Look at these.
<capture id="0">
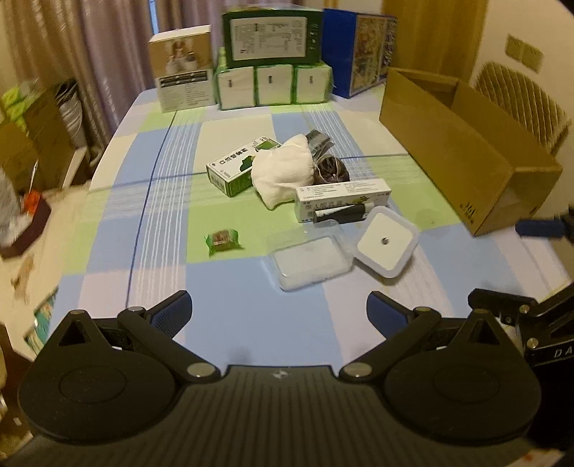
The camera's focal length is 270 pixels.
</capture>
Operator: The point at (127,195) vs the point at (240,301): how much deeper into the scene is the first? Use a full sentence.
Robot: The offset in depth of the point at (127,195) relative to the point at (240,301) is 10.7 centimeters.
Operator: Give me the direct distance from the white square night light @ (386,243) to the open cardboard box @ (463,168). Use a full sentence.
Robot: The estimated distance from the open cardboard box @ (463,168) to the white square night light @ (386,243) is 19.1 centimeters.
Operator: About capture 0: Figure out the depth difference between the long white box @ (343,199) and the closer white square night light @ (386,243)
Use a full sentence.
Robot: The long white box @ (343,199) is more remote from the camera than the white square night light @ (386,243) by 5.2 centimeters.
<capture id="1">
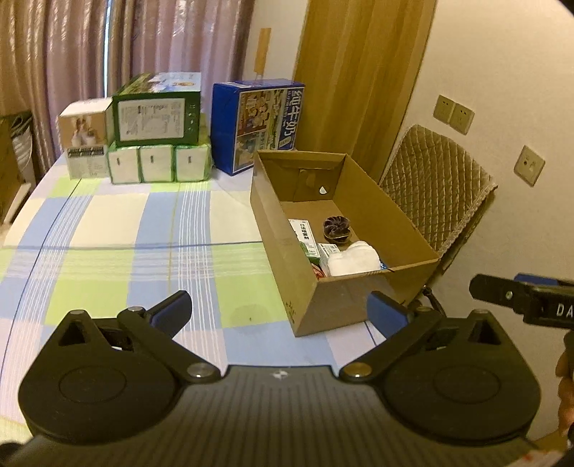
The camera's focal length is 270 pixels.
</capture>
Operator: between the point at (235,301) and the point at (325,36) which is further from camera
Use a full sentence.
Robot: For the point at (235,301) versus the point at (325,36), the deeper object is the point at (325,36).
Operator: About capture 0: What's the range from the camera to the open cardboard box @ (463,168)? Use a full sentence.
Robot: Measured from the camera, the open cardboard box @ (463,168) is 31.8 centimeters away.
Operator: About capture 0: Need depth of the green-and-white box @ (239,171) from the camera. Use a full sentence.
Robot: The green-and-white box @ (239,171) sits 36.5 centimeters from the camera.
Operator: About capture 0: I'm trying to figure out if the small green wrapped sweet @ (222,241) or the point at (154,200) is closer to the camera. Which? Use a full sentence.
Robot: Of the small green wrapped sweet @ (222,241) and the point at (154,200), the camera is closer to the small green wrapped sweet @ (222,241).
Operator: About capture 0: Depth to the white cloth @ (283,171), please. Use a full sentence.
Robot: The distance between the lens and the white cloth @ (283,171) is 34.4 centimeters.
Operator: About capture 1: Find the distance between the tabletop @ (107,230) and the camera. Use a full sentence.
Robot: The tabletop @ (107,230) lies at roughly 45.4 centimeters from the camera.
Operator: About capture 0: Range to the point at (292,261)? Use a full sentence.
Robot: Along the camera's viewing axis, the point at (292,261) is 30.3 centimeters out.
